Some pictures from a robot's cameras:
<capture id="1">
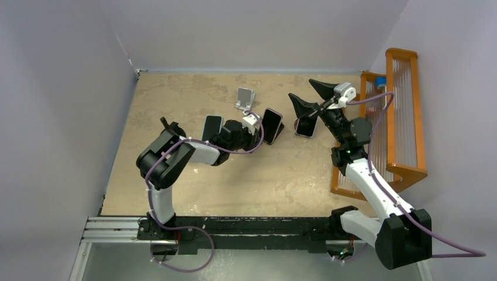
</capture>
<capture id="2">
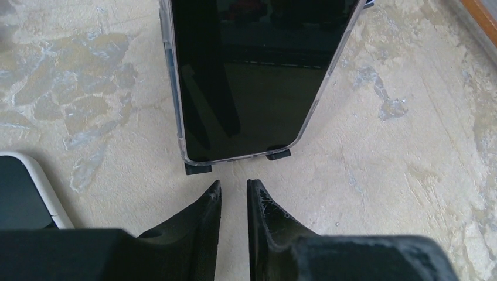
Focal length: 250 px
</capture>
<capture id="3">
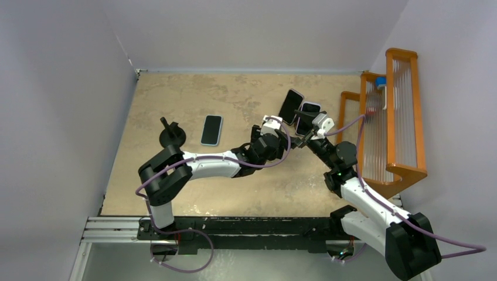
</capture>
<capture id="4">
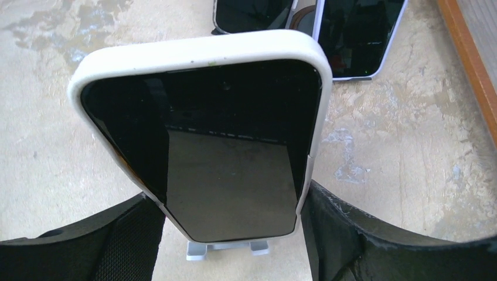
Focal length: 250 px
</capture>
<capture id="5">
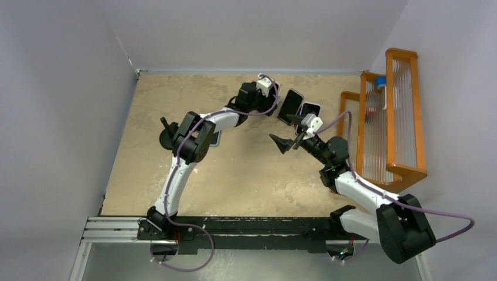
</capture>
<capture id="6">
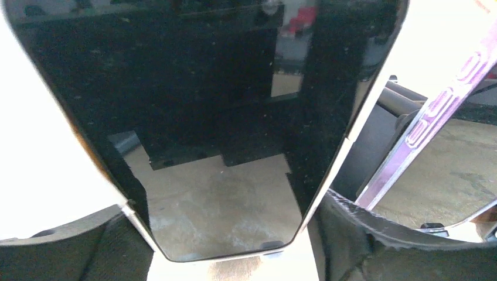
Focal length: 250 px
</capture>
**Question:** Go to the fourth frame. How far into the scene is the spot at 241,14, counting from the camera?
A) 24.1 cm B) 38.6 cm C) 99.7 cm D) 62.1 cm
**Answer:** A)

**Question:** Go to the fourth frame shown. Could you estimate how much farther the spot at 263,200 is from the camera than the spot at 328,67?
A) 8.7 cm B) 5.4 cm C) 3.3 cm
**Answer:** B)

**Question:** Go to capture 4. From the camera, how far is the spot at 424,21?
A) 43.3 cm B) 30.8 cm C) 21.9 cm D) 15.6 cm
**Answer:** B)

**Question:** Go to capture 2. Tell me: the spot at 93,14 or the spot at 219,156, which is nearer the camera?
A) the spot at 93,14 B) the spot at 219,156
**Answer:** B)

